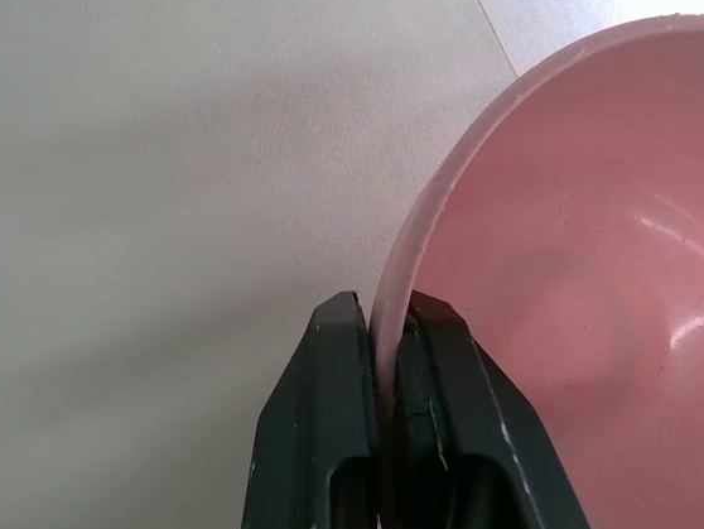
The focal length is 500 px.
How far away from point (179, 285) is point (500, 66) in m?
0.15

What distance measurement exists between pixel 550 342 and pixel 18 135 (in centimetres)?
14.2

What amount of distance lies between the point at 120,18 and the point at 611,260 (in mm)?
148

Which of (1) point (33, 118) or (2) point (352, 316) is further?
(1) point (33, 118)

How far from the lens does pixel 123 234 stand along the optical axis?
0.397 ft

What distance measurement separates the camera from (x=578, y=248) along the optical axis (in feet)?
0.44

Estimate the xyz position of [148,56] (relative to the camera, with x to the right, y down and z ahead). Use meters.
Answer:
(-0.056, -0.057, 0.131)

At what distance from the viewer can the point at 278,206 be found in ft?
0.46

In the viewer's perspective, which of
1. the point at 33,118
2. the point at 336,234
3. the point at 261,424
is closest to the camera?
the point at 261,424

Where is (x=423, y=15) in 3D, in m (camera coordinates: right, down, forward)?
(0.025, -0.089, 0.177)

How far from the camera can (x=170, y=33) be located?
0.14 metres

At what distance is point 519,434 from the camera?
62 mm

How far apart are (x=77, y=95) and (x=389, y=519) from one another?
12.1 cm

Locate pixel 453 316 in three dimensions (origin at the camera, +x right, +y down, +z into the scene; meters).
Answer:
(0.015, 0.008, 0.076)

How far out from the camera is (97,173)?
0.12 metres

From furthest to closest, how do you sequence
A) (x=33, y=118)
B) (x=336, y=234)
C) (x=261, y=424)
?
(x=336, y=234) > (x=33, y=118) > (x=261, y=424)

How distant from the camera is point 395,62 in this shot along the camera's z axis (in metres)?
0.17

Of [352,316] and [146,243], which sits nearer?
[352,316]

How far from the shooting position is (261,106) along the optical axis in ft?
0.47

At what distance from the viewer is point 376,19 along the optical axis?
16.6 cm

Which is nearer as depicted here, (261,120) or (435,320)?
(435,320)

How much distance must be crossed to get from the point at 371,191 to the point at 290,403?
101 mm

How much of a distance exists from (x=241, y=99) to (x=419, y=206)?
9.0cm
